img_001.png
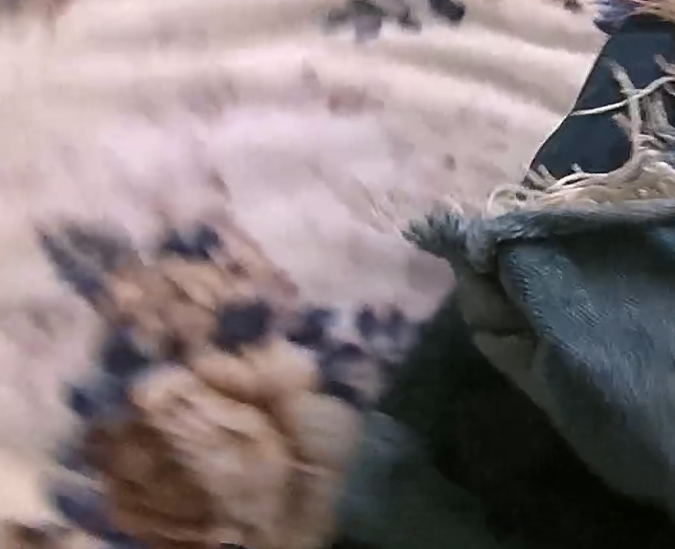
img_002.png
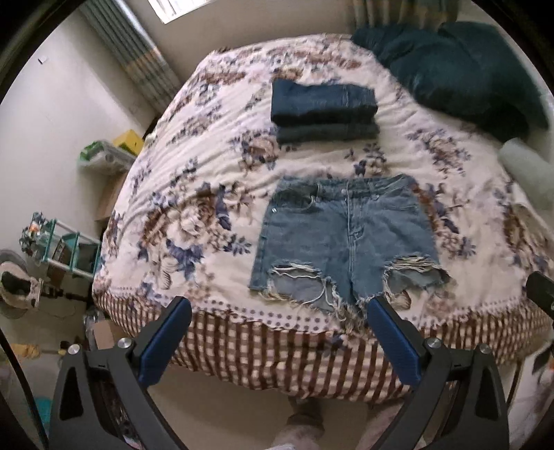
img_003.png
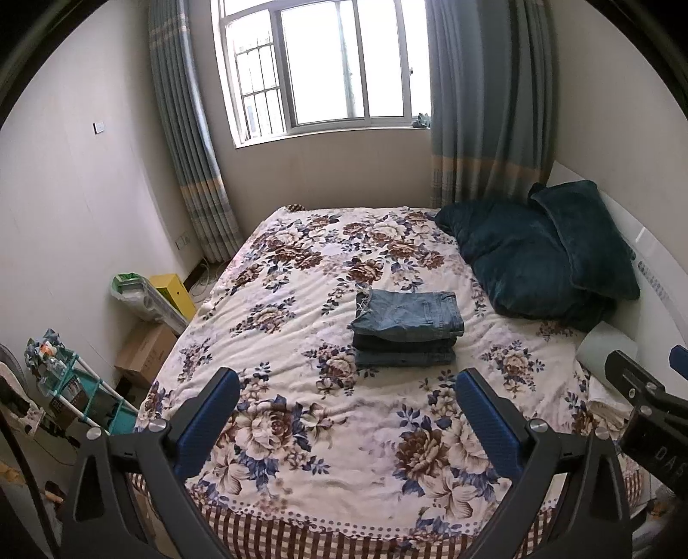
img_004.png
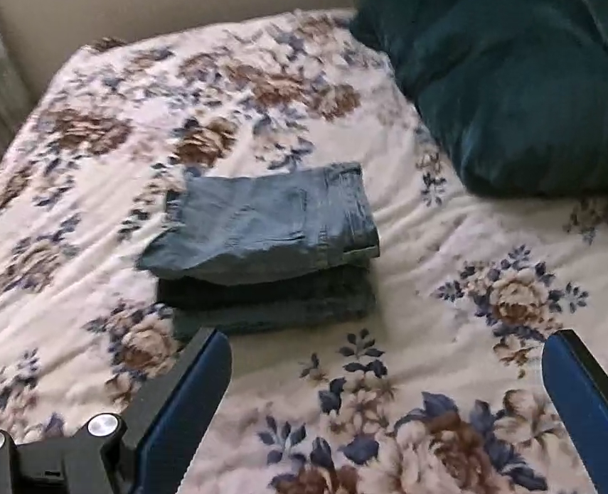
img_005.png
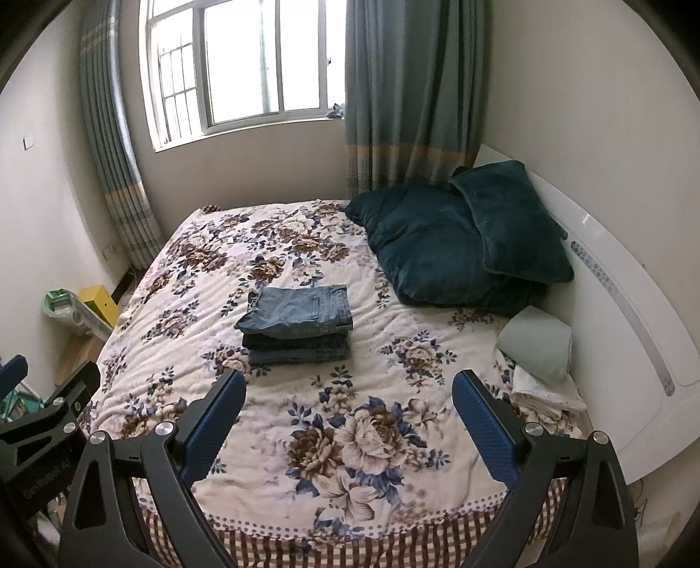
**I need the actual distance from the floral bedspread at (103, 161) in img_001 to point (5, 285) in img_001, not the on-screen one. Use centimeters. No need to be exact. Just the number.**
8

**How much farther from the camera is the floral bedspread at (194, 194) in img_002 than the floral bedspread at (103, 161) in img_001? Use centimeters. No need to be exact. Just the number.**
30

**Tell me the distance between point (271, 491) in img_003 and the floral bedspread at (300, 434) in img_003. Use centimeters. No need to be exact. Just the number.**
19

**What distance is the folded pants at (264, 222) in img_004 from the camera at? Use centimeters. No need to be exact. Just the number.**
61

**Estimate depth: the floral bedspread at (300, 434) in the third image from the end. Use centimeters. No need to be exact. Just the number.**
64

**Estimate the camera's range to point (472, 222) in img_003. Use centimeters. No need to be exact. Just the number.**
116

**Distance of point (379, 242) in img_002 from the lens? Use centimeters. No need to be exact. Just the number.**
43

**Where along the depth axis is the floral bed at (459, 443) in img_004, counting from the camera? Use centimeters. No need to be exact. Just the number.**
50

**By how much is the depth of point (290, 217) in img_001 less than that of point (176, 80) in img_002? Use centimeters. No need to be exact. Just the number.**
113

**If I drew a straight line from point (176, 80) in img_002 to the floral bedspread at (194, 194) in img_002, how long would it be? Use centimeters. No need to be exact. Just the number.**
171

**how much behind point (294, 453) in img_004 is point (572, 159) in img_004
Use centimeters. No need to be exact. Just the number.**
11

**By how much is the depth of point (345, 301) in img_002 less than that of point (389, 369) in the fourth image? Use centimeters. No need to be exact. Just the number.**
19

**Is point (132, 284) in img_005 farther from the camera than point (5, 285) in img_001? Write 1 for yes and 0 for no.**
1

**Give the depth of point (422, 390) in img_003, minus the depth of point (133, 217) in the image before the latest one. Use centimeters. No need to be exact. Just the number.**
-12

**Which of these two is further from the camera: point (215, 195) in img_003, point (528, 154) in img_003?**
point (215, 195) in img_003

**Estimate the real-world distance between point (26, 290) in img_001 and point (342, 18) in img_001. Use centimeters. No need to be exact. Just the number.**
25

